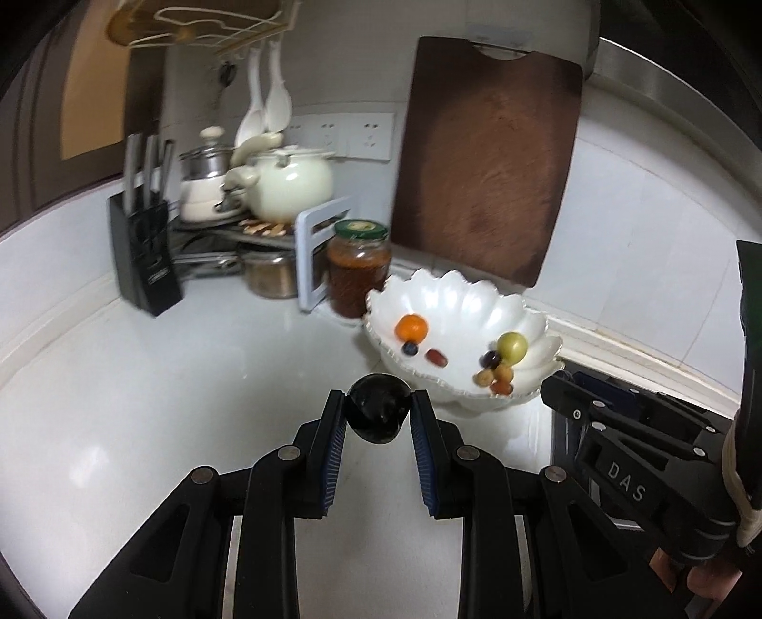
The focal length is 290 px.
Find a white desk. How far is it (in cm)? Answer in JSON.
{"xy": [167, 381], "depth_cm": 31.6}
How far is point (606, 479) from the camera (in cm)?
6.6
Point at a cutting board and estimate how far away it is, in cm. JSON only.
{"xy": [486, 157], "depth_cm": 36.8}
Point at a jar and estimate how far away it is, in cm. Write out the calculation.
Pixel: (358, 274)
Endpoints: (327, 269), (388, 269)
Span in the image = 388 - 327 = 61 px
Actual span ≈ 9.2 cm
Distance = focal length * actual span / span in the image = 290 * 9.2 / 61 = 43.7 cm
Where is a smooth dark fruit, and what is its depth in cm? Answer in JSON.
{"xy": [379, 410], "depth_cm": 11.0}
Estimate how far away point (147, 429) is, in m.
0.250
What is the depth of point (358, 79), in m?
0.395
